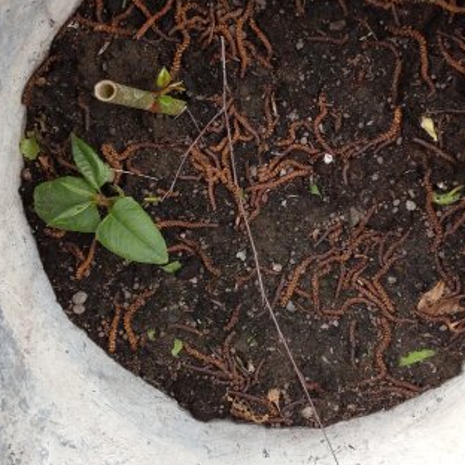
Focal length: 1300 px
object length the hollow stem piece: 5.1 cm
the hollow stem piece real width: 1.1 cm
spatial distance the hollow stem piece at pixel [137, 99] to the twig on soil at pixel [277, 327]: 15.6 cm
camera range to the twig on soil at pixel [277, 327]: 74.5 cm
